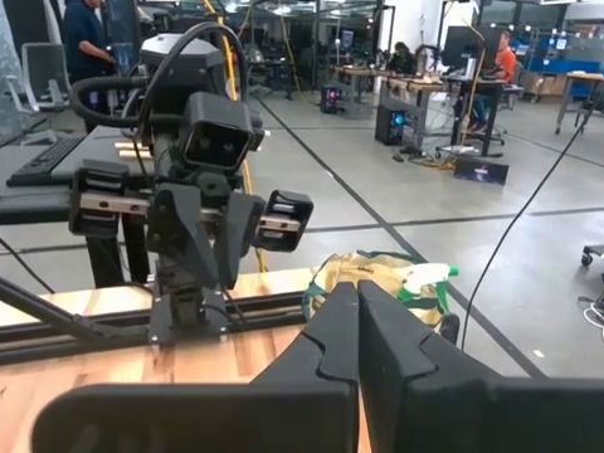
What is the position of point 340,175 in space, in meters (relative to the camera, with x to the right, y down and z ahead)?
(0.406, -0.535, 4.268)

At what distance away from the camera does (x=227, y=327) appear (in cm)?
69.2

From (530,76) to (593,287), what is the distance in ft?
18.53

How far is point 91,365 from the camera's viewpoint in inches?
24.66

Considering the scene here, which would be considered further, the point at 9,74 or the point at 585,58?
the point at 585,58

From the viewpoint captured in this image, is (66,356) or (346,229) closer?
(66,356)

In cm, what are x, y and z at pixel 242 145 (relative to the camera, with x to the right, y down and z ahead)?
(-4.7, -6.4, 32.3)

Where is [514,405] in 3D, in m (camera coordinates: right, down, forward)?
(0.019, 0.016, 0.036)

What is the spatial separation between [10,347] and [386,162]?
4.43 m

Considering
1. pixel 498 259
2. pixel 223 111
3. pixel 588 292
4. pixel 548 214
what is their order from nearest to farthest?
pixel 223 111 < pixel 588 292 < pixel 498 259 < pixel 548 214

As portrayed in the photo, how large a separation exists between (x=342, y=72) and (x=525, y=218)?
406.3cm

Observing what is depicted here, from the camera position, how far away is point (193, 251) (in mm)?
276

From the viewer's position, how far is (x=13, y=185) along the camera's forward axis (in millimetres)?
1111

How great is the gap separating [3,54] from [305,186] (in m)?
3.17

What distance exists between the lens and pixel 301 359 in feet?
0.21

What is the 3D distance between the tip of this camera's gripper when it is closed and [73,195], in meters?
0.25

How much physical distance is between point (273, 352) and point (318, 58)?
6611 mm

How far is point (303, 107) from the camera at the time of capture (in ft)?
23.39

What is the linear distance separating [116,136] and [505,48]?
4355 millimetres

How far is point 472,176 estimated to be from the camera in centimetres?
429.0

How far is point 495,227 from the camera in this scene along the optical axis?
10.622 ft

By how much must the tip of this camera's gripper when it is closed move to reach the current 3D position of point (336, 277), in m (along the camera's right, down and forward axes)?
(0.039, 0.059, 0.513)

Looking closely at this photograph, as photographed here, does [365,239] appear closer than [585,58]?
Yes

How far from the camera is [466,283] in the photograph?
2.48m

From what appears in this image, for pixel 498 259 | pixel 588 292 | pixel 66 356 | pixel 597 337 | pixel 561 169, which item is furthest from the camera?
pixel 561 169

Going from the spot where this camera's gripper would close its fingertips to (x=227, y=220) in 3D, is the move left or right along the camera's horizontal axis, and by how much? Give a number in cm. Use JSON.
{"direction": "left", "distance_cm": 6.9}

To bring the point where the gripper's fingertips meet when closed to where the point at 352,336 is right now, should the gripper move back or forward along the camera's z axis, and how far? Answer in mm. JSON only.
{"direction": "back", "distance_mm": 37}
